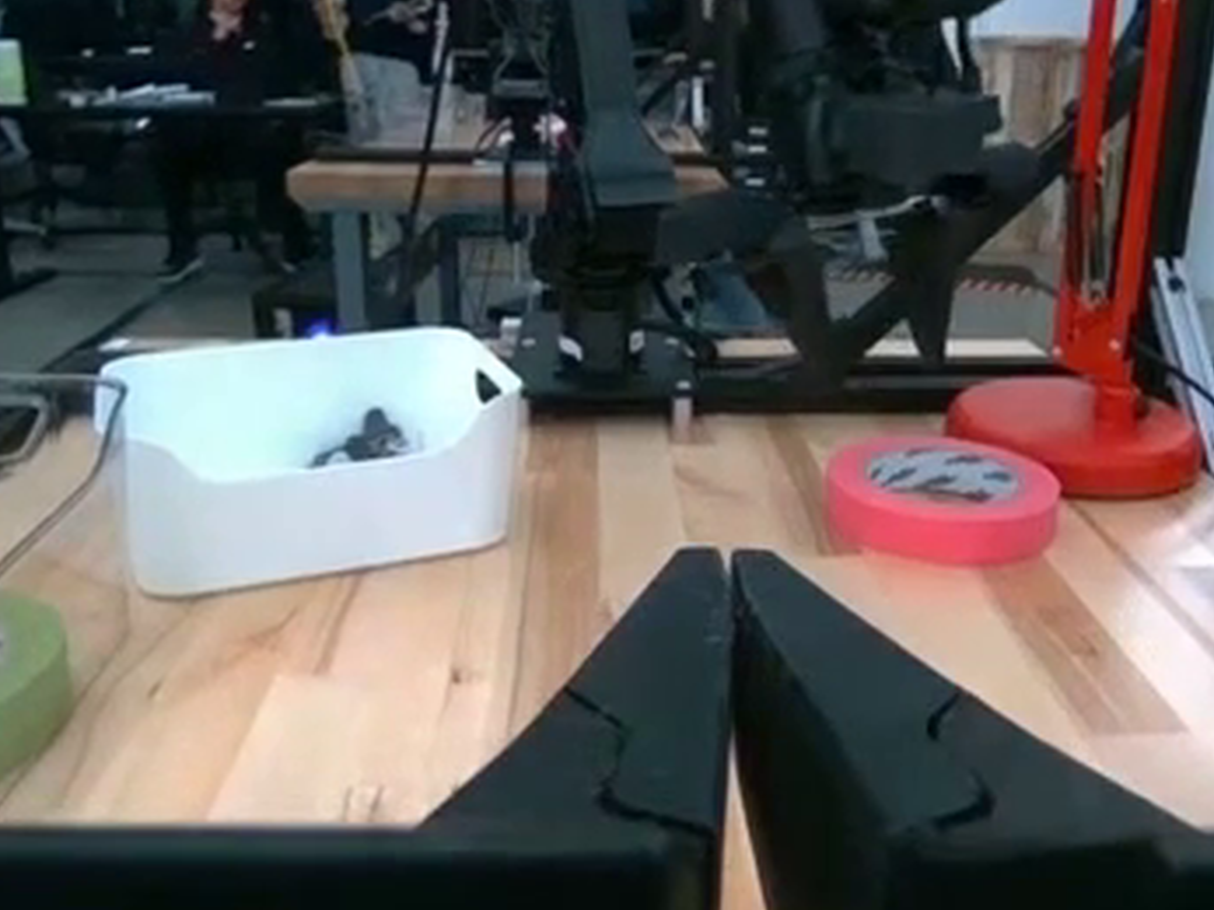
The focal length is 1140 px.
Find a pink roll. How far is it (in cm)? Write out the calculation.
Location: (942, 498)
Opposite edges: (827, 502), (1058, 502)
Span in pixels = 1058 - 827 = 231 px
Physical span: about 11.5 cm
Distance from the camera = focal length * physical span / span in pixels = 1140 * 11.5 / 231 = 56.8 cm
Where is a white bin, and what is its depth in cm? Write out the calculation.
Location: (243, 516)
Opposite edges: (125, 481), (523, 425)
Span in pixels = sqrt((523 - 125)^2 + (481 - 425)^2) = 402 px
Physical span: about 18.3 cm
Distance from the camera = focal length * physical span / span in pixels = 1140 * 18.3 / 402 = 51.9 cm
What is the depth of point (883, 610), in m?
0.514
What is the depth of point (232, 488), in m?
0.504
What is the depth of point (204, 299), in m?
4.219
